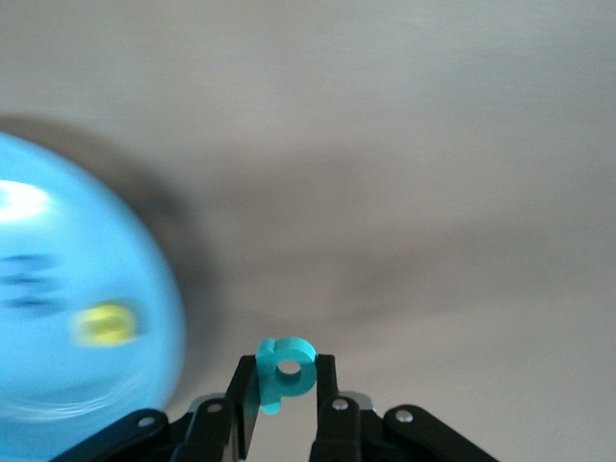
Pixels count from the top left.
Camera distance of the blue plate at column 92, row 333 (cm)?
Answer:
Roughly 21.8 centimetres
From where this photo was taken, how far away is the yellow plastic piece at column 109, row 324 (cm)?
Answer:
Roughly 21.4 centimetres
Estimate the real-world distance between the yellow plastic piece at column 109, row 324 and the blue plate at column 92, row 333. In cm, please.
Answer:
Roughly 1.4 centimetres
